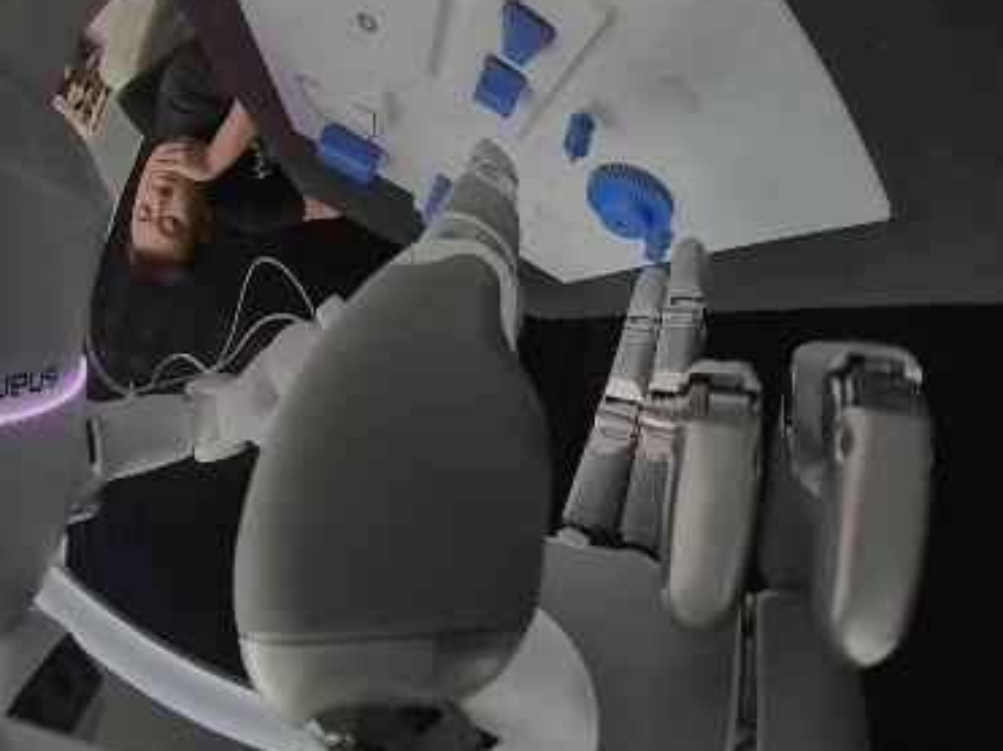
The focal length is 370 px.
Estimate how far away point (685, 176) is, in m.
0.211
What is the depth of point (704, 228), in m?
0.249
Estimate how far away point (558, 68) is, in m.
0.162
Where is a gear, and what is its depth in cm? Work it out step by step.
Pixel: (625, 198)
Edges: (591, 173), (671, 232)
Apparent size = √((671 - 591)² + (232 - 173)²) = 99 px
Physical size ≈ 6.6 cm
Distance from the camera = focal length · physical size / apparent size = 370 · 6.6 / 99 = 24.7 cm
